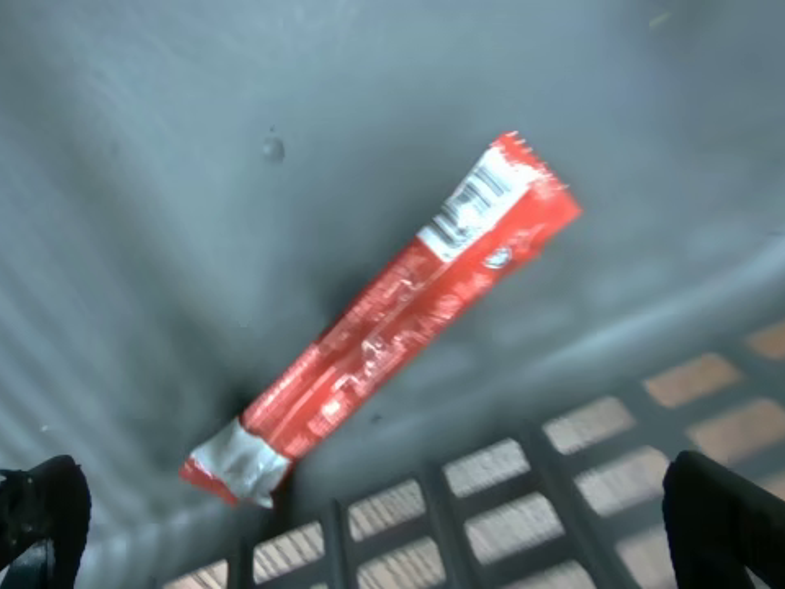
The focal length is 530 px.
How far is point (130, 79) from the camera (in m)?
0.138
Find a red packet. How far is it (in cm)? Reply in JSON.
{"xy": [509, 206], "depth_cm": 15.6}
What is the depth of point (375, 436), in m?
0.191
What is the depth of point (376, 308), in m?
0.165
